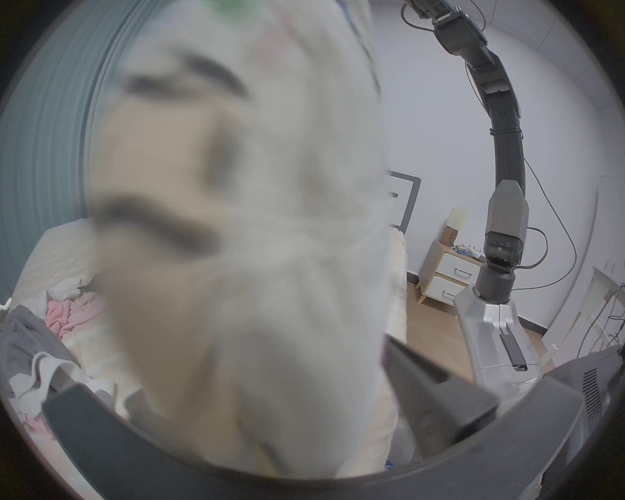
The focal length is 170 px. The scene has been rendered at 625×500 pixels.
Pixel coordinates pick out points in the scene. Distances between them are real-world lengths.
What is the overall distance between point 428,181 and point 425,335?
1108 mm

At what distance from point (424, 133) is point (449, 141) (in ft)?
0.68

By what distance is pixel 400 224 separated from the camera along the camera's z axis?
129.2 centimetres

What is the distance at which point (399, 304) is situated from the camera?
0.40m

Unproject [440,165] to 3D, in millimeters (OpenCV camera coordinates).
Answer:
(995, -652, 1020)

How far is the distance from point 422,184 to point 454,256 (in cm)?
60.7

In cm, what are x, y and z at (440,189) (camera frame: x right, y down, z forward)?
(100.5, -46.9, 106.7)

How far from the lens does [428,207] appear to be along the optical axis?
1151mm

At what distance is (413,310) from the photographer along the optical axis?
1.03 metres

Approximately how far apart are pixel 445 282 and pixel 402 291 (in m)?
0.82

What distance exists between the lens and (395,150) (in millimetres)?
1158

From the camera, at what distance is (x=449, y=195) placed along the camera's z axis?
1044 mm

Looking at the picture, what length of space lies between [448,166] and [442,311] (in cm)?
111.3

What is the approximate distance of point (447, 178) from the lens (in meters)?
1.02

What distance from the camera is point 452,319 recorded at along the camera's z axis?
954 millimetres

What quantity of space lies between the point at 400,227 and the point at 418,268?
0.39m

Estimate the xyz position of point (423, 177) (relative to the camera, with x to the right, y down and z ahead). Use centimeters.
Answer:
(88.2, -56.5, 111.0)

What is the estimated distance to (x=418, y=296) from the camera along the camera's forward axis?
46.88 inches
